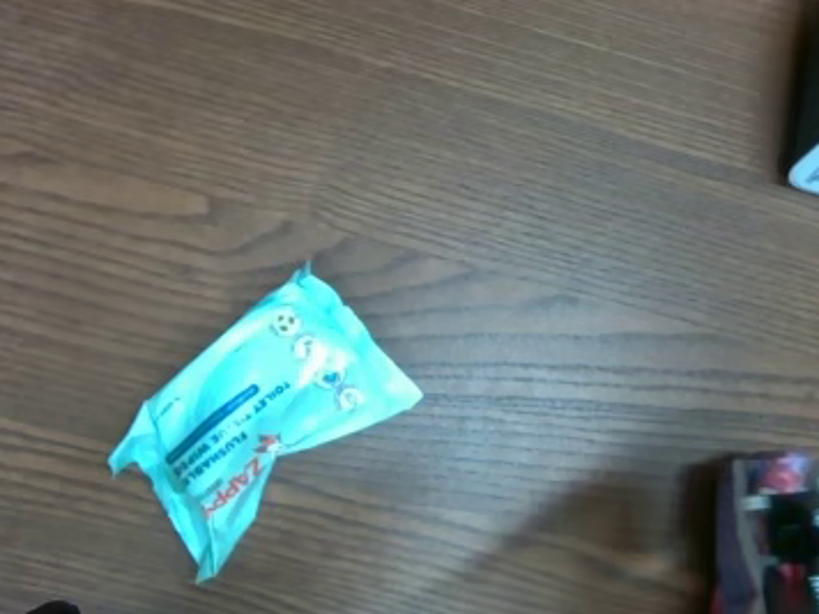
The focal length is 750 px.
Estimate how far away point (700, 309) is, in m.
0.39
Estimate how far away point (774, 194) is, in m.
0.41
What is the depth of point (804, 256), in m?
0.41
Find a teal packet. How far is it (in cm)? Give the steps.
Position in the image: (293, 380)
Edge pixels: (162, 502), (365, 329)
Size in pixels = sqrt((365 - 162)**2 + (502 - 329)**2) = 267 px
Physical size ~ 11.8 cm
Depth = focal length * physical size / size in pixels = 750 * 11.8 / 267 = 33.1 cm
